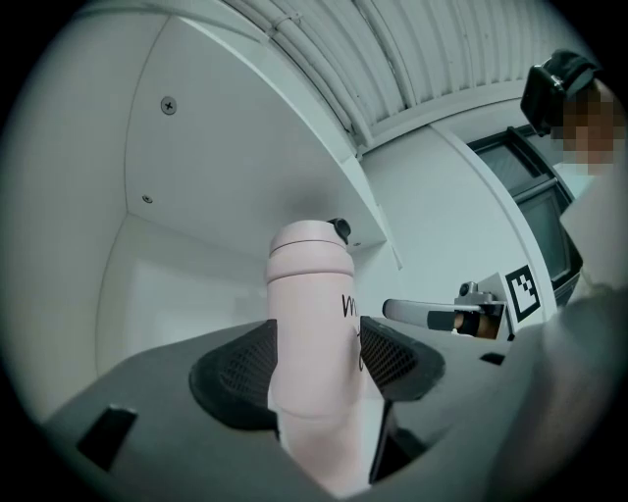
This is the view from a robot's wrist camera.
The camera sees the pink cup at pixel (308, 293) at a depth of 9.1 cm.
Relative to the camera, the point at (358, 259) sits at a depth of 31.0 cm.
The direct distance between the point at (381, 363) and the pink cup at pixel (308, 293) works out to 5.8 cm.
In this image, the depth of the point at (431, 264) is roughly 67.2 cm.
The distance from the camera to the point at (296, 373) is 7.7 cm.
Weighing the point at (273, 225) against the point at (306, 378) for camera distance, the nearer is the point at (306, 378).
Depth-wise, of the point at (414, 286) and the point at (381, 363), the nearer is the point at (381, 363).
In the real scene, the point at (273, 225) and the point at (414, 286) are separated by 79.5 cm, point to point.
